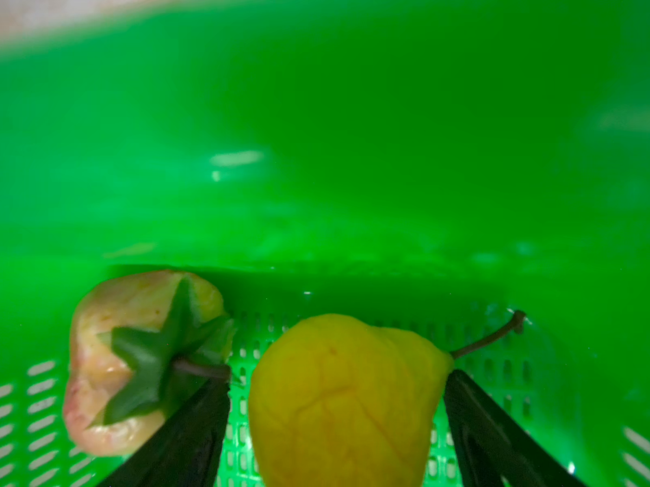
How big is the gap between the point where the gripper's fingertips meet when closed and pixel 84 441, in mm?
84

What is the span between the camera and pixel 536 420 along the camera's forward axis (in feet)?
0.337

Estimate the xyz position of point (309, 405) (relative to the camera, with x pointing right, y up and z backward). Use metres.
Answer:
(-0.004, -0.039, -0.074)

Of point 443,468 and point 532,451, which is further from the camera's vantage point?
point 443,468

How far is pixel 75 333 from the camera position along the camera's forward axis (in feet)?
0.327

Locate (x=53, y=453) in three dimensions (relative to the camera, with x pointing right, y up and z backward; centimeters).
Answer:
(-11.4, -8.3, -12.5)

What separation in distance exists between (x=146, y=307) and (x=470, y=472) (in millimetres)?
114

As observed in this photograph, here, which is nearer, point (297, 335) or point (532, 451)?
point (532, 451)

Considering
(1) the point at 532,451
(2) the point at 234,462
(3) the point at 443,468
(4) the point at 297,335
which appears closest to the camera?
(1) the point at 532,451

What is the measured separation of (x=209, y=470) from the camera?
0.086 m

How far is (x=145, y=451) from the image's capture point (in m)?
0.067

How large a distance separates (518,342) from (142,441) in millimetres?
137

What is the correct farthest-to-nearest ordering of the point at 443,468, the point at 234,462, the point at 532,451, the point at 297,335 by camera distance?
the point at 234,462 → the point at 443,468 → the point at 297,335 → the point at 532,451

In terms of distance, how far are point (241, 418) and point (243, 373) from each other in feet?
0.066

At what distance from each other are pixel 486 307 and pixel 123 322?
0.131m

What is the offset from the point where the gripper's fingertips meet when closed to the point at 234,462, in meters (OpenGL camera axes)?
(-0.046, -0.050, -0.040)

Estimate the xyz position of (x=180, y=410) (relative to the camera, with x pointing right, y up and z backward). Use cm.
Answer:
(-4.0, -4.3, -8.0)

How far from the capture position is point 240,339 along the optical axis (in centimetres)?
13.3

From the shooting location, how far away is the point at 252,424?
0.260 feet

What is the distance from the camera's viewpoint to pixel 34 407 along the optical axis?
0.393 feet

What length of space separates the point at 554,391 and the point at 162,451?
5.05 inches

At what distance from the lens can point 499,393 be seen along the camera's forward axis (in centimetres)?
10.5

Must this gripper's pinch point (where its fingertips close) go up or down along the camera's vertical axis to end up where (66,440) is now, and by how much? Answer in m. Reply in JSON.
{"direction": "down", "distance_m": 0.034}

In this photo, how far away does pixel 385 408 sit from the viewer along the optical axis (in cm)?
7.3

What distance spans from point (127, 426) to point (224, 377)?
0.033 m

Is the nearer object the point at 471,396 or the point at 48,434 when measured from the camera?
the point at 471,396

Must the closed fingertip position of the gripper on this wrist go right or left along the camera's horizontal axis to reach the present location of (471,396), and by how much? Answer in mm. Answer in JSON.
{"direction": "right", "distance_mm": 39}
